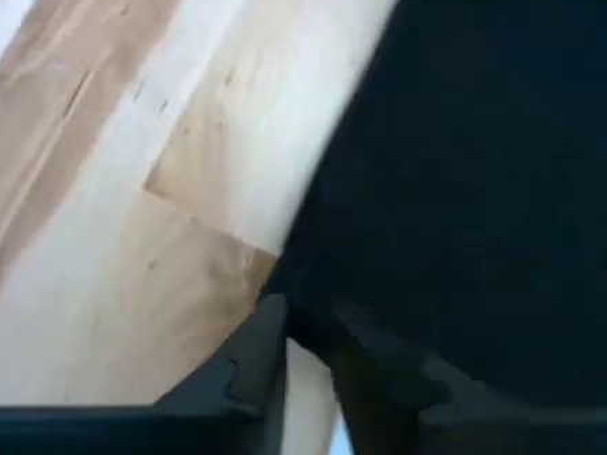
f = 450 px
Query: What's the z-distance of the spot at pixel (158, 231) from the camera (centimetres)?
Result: 12.2 centimetres
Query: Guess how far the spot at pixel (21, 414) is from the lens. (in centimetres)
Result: 3.3 centimetres
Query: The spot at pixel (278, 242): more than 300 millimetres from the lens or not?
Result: no
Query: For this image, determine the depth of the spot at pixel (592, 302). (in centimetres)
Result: 14.9 centimetres
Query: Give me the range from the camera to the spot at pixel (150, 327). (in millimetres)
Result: 120 millimetres
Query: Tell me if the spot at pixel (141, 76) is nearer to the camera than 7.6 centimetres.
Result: no
